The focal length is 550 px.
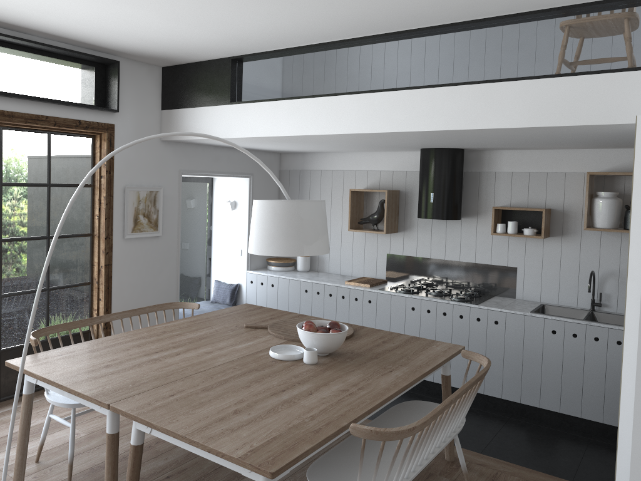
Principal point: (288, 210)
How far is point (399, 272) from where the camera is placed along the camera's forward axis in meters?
5.91

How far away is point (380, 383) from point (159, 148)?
3327 millimetres

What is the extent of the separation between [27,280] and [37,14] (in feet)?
6.78

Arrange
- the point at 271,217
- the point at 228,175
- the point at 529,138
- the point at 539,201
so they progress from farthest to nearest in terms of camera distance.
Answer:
1. the point at 228,175
2. the point at 539,201
3. the point at 529,138
4. the point at 271,217

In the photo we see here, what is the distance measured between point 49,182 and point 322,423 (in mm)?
3252

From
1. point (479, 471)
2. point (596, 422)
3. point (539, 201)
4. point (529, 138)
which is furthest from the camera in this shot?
point (539, 201)

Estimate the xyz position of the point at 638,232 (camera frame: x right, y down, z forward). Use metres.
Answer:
(1.12, 0.07, 1.78)

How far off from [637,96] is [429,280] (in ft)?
10.0

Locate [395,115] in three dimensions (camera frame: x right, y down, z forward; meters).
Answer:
(0.74, -0.66, 3.85)

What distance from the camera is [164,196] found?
5377mm

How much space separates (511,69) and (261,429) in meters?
2.62

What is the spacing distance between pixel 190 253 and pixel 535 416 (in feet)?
12.9

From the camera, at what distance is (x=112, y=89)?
484 cm

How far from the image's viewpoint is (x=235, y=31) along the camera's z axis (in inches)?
155

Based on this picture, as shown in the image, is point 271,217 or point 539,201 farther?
point 539,201

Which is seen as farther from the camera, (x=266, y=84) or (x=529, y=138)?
(x=266, y=84)

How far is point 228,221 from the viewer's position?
6.60 meters

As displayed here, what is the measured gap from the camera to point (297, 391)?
107 inches

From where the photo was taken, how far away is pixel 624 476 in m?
1.81

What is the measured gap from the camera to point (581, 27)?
323cm

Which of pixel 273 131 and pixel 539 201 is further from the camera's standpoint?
pixel 539 201

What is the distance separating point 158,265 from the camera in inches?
211

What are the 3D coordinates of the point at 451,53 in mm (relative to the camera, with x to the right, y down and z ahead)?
(1080, -1048, 3689)
